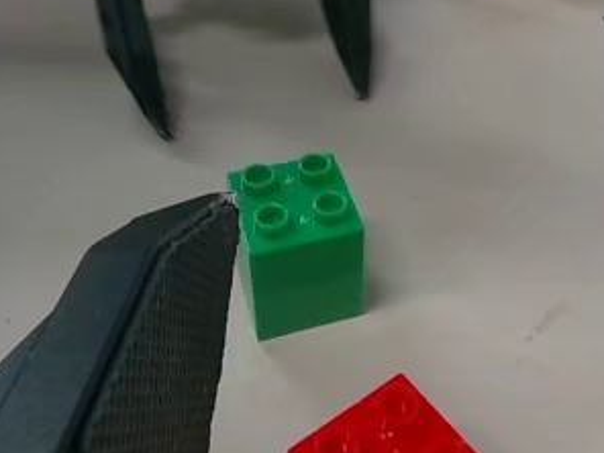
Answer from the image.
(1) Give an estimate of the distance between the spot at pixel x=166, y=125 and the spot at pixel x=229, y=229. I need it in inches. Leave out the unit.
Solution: 7.7
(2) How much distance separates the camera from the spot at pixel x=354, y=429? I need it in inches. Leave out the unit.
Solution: 6.9
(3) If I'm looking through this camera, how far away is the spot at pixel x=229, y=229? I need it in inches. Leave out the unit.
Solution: 3.9
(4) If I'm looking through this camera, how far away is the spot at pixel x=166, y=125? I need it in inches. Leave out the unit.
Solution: 11.3
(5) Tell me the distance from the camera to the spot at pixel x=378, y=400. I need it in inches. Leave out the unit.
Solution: 7.0
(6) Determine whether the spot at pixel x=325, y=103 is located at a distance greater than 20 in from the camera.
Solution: no
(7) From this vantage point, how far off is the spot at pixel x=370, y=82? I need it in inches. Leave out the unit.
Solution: 12.1
